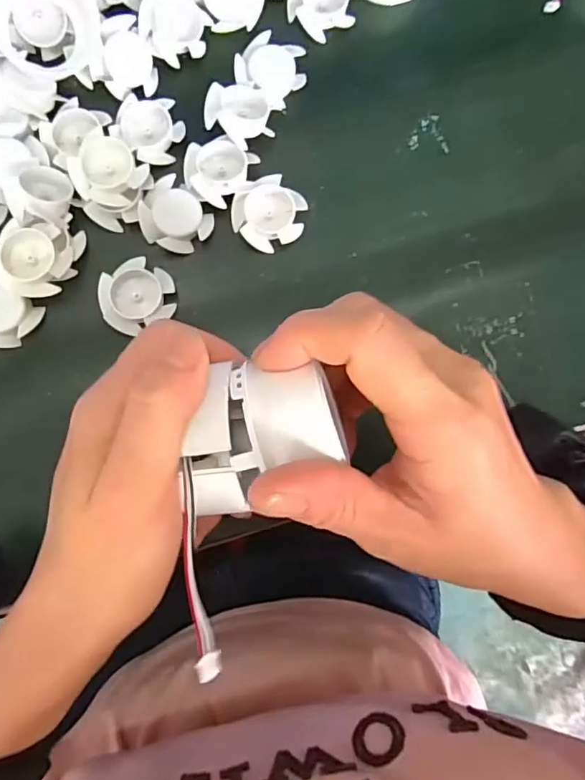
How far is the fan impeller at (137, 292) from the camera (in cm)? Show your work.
Opposite edges: (101, 313), (171, 278)
Actual span ≈ 4.4 cm
Span in pixels = √((171 - 101)² + (313 - 278)²) = 78 px
Focal length ≈ 540 px
Distance = focal length × actual span / span in pixels = 540 × 4.4 / 78 = 30.5 cm
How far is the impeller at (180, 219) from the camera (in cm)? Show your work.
Opposite edges: (153, 184), (207, 238)
Actual span ≈ 4.3 cm
Span in pixels = √((207 - 153)² + (238 - 184)²) = 76 px
Distance = focal length × actual span / span in pixels = 540 × 4.3 / 76 = 30.6 cm
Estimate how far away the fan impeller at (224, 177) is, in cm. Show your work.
Opposite edges: (187, 148), (243, 187)
Actual span ≈ 3.8 cm
Span in pixels = √((243 - 187)² + (187 - 148)²) = 68 px
Distance = focal length × actual span / span in pixels = 540 × 3.8 / 68 = 30.2 cm
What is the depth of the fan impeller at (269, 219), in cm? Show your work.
Opposite edges: (269, 175), (269, 254)
Actual span ≈ 4.5 cm
Span in pixels = 254 - 175 = 79 px
Distance = focal length × actual span / span in pixels = 540 × 4.5 / 79 = 30.8 cm
